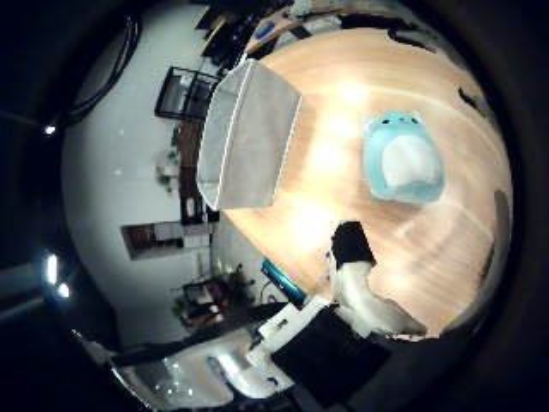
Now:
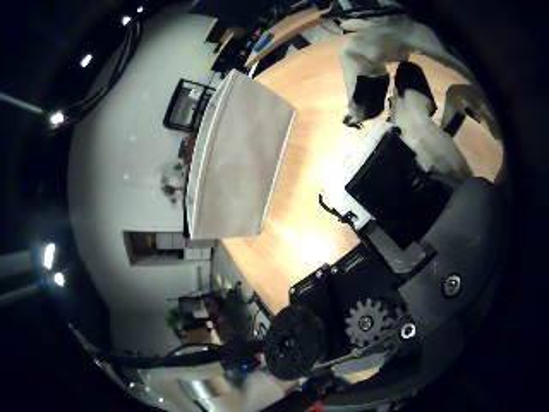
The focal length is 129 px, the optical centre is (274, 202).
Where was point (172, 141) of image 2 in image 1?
[164, 130]
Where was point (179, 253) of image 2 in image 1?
[178, 242]
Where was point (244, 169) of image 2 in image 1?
[261, 144]
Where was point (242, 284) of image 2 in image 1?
[244, 265]
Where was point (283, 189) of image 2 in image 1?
[293, 163]
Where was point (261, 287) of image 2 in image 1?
[275, 255]
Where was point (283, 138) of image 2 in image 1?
[292, 118]
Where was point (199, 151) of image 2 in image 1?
[208, 133]
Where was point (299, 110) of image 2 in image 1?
[303, 95]
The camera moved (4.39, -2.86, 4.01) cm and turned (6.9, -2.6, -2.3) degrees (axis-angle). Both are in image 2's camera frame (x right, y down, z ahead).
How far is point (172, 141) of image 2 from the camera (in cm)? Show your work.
Match in image 1: (164, 130)
Lens distortion: too large to triangulate
Depth ≈ 172.0 cm
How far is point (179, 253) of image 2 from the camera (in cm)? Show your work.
Match in image 1: (178, 242)
Lens distortion: too large to triangulate
Depth ≈ 254.0 cm
